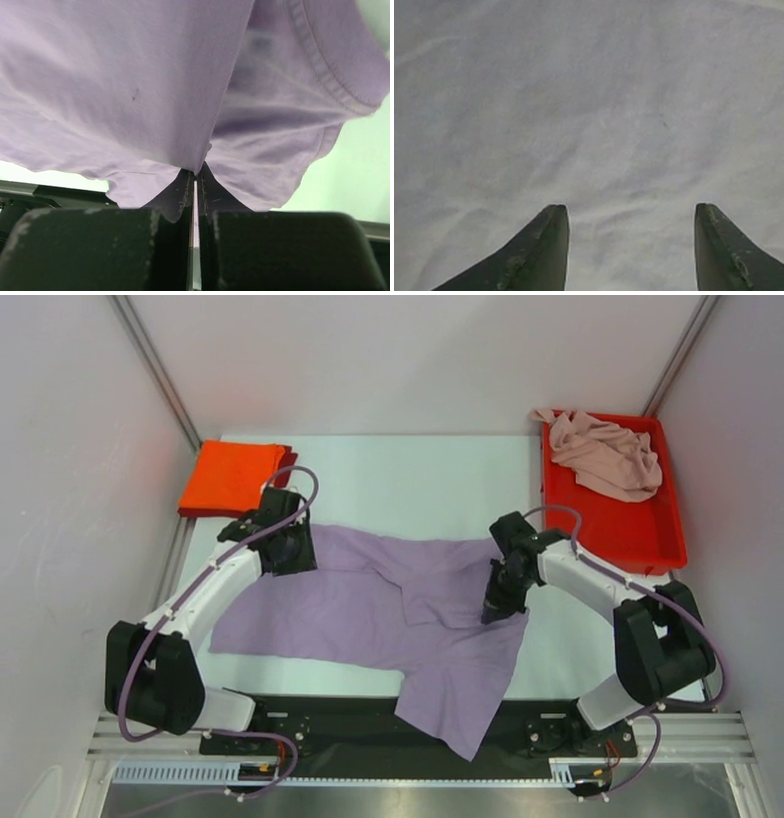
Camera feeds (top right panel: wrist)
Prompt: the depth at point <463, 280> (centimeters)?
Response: 9.7

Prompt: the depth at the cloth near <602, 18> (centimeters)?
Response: 23.3

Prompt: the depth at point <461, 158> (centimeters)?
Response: 25.0

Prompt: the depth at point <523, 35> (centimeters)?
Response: 23.4

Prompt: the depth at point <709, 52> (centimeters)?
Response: 23.9

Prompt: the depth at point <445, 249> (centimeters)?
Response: 26.4

